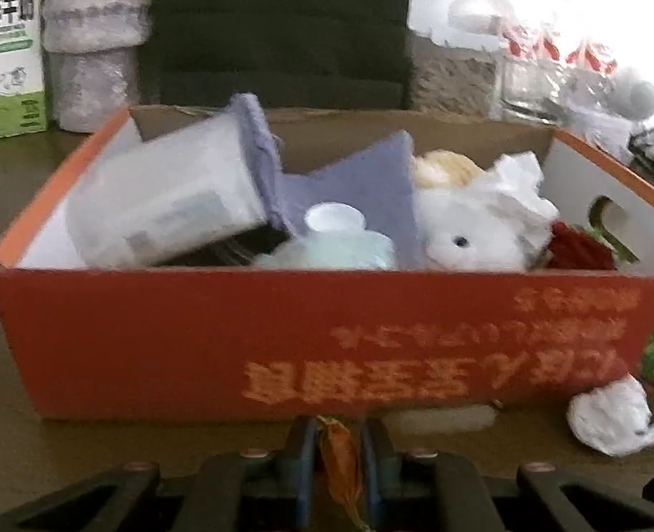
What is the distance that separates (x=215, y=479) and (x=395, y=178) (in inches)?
8.87

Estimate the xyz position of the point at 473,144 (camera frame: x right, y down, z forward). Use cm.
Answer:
(11.1, -9.3, 38.9)

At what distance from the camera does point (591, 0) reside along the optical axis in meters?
0.587

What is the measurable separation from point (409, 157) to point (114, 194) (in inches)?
6.21

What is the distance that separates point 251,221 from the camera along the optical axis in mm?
231

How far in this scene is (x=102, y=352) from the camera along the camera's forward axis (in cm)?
17.1

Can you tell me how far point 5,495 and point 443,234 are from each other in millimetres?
227

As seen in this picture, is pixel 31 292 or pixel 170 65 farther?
pixel 170 65

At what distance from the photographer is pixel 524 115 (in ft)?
1.783

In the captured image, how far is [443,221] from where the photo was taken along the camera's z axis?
266 millimetres

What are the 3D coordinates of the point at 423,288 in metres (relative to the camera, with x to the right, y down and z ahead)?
(0.031, 0.007, 0.172)

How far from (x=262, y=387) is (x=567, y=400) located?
135mm

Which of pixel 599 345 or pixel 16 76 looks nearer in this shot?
pixel 599 345

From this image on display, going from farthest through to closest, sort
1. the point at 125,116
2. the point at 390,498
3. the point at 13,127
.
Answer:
the point at 13,127 > the point at 125,116 > the point at 390,498

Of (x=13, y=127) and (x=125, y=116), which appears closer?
(x=125, y=116)

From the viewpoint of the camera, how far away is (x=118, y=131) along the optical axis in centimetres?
31.3

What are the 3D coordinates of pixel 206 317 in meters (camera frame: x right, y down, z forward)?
(-0.038, 0.016, 0.168)

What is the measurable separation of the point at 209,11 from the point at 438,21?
0.967 feet

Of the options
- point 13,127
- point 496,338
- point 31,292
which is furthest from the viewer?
point 13,127

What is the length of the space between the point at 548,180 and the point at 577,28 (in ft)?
1.164

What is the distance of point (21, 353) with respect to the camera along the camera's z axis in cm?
16.8

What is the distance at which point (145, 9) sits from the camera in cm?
50.4

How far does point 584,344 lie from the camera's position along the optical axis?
0.198 meters
